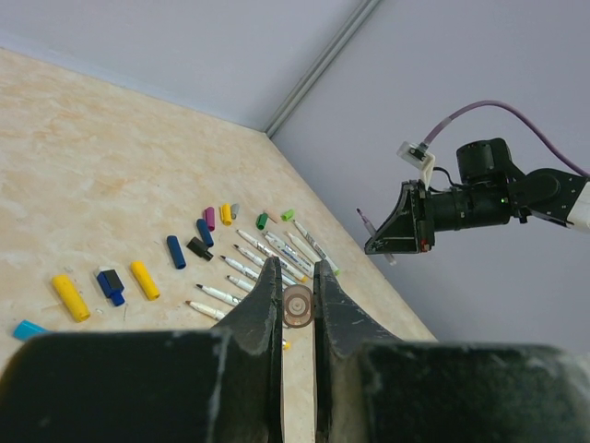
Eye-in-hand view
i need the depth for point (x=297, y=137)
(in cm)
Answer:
roughly 98.3cm
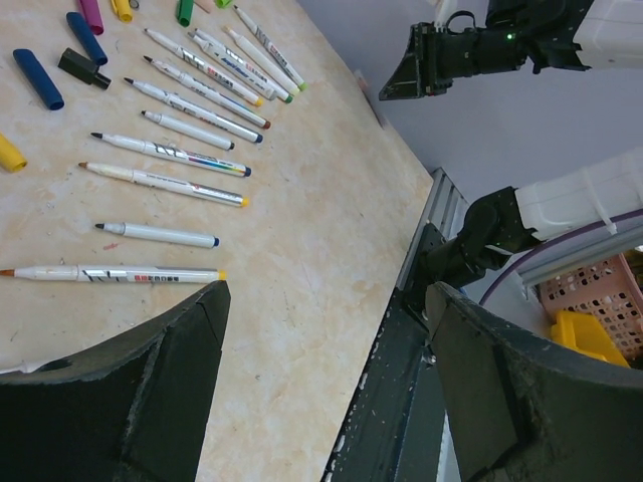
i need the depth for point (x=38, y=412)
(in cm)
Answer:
roughly 5.2cm
